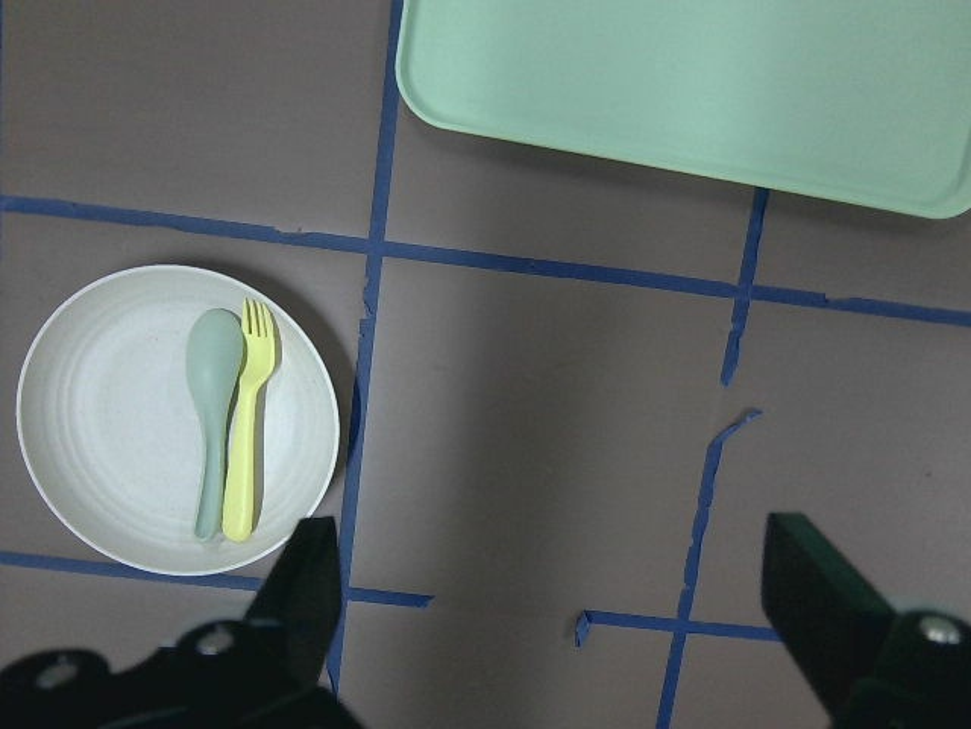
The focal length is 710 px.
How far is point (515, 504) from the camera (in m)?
0.480
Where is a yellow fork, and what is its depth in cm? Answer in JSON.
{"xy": [258, 325], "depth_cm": 44.0}
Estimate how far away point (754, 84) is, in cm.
43.3
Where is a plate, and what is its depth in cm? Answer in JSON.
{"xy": [109, 433], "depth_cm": 46.5}
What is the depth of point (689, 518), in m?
0.484
